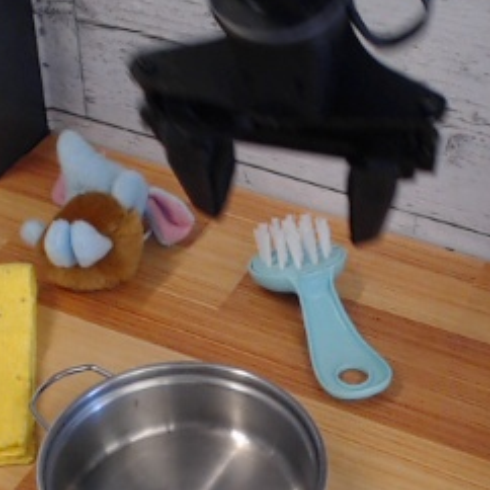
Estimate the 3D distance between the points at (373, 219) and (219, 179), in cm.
5.9
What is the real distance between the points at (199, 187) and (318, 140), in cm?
5.0
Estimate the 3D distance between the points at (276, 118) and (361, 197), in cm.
4.4
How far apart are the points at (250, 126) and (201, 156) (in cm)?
2.0
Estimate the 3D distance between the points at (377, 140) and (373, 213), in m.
0.031
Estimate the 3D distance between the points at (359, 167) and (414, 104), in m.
0.027
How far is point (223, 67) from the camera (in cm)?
39.6
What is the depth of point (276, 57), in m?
0.364
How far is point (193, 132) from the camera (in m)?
0.407
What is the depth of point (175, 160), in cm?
42.0
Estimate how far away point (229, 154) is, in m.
0.450
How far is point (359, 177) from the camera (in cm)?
40.2
